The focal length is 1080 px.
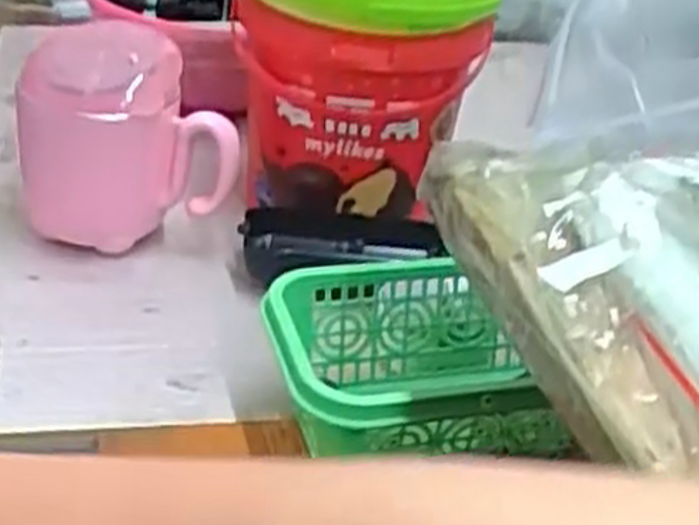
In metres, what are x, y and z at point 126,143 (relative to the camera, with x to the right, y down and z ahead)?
(-0.107, -0.057, 0.520)

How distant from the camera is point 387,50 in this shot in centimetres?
50.8

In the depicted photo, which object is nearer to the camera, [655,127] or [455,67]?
[655,127]

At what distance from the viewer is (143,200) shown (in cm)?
54.8

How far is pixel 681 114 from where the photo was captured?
0.44 m

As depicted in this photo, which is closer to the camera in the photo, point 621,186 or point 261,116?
point 621,186

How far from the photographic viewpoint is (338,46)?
1.659 feet

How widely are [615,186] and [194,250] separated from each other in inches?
11.31

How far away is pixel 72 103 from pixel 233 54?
0.17 meters

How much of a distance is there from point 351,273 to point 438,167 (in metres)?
0.09

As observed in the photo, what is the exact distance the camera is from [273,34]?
0.52 meters

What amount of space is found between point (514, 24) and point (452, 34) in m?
0.41

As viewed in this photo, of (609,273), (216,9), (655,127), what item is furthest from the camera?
(216,9)

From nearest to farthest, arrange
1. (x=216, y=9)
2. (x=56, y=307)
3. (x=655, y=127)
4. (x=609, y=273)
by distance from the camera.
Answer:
(x=609, y=273)
(x=655, y=127)
(x=56, y=307)
(x=216, y=9)

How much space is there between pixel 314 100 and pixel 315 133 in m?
0.02

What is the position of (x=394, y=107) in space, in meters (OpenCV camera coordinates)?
(0.022, -0.077, 0.534)

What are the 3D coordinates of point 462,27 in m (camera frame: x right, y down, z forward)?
(0.055, -0.115, 0.527)

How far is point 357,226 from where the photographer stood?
570 mm

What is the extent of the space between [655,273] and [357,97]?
255mm

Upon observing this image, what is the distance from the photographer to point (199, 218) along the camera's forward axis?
1.840ft

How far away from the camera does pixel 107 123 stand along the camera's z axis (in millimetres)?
511

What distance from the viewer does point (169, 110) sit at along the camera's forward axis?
0.52 meters

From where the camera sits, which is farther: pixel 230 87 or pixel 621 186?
pixel 230 87
